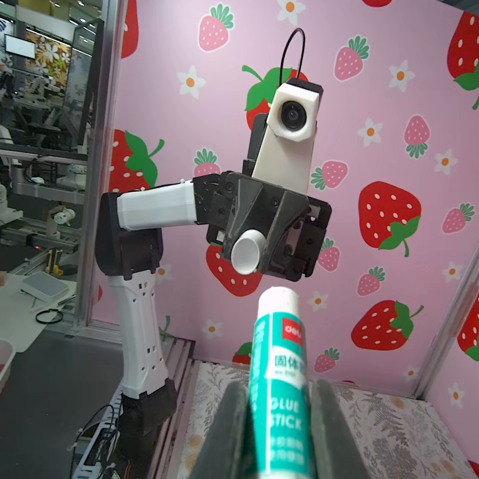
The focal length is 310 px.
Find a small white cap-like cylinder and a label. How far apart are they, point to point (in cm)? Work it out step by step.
Small white cap-like cylinder: pixel (247, 250), depth ≈ 19.8 cm
Label: pixel (277, 384), depth ≈ 8.0 cm
Gap in the image plane ≈ 3.1 cm
Depth gap = 19.8 - 8.0 = 11.8 cm
Distance = √(gap in the image plane² + depth gap²) = √(3.1² + 11.8²) = 12.2 cm
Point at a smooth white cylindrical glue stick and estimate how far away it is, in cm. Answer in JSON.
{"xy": [277, 458], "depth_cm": 6.5}
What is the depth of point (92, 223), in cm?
72.7
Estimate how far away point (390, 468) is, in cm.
67.5
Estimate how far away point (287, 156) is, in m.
0.253
